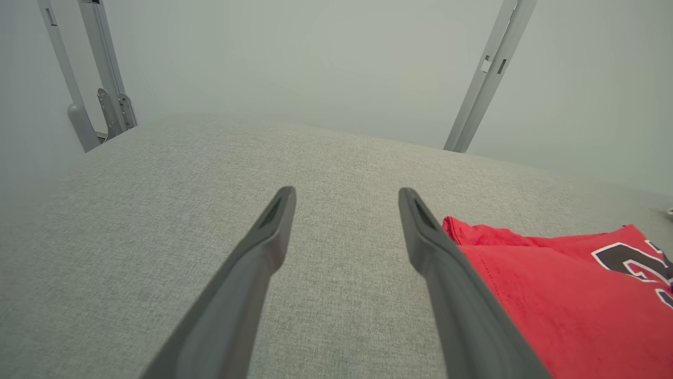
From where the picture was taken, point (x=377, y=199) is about 28.5 centimetres away.
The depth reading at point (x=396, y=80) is 66.5 centimetres.
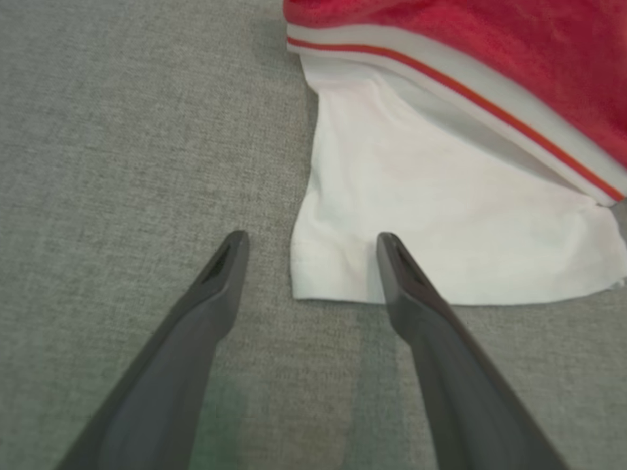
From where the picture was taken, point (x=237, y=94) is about 12.2 centimetres away.
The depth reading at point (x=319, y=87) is 12.8 centimetres.
